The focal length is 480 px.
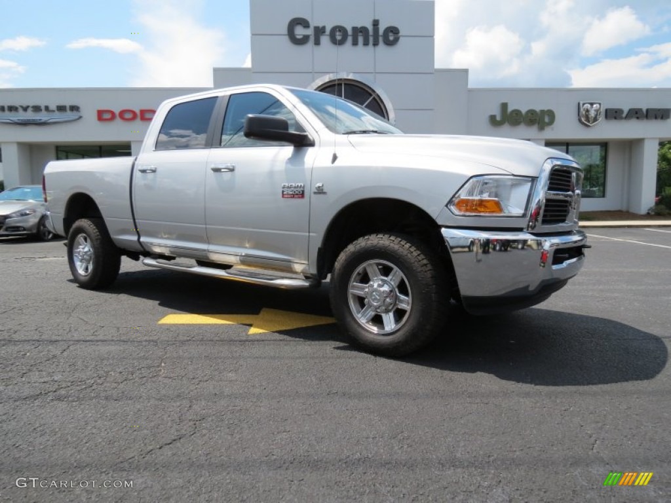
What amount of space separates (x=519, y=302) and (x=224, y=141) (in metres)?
2.98

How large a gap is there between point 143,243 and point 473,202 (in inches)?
143

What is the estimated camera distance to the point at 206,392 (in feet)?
9.80

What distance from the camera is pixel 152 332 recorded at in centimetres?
419

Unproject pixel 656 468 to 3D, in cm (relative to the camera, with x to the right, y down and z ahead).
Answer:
(146, 99, 219)

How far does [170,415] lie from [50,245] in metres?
10.2

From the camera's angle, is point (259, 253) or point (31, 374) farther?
point (259, 253)

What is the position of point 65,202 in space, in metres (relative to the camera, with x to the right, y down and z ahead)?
(-3.34, -0.60, 5.95)

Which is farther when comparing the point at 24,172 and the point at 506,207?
the point at 24,172

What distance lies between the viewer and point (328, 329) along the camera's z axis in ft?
14.2

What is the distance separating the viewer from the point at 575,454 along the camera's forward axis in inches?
90.9

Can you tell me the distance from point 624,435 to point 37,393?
11.0 ft

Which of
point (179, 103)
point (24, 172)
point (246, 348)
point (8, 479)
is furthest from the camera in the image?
point (24, 172)

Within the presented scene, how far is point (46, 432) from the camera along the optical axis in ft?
8.27

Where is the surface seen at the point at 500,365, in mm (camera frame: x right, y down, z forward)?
(1182, 812, 3443)

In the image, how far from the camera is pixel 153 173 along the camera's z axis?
4922 mm

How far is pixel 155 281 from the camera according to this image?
21.4 ft

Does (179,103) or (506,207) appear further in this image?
(179,103)

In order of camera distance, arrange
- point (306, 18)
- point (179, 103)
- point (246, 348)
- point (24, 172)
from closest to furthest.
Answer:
1. point (246, 348)
2. point (179, 103)
3. point (306, 18)
4. point (24, 172)

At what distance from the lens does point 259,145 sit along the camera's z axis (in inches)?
165

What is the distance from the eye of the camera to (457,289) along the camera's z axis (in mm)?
3590

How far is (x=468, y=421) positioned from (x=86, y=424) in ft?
6.77

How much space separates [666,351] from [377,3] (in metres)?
17.0
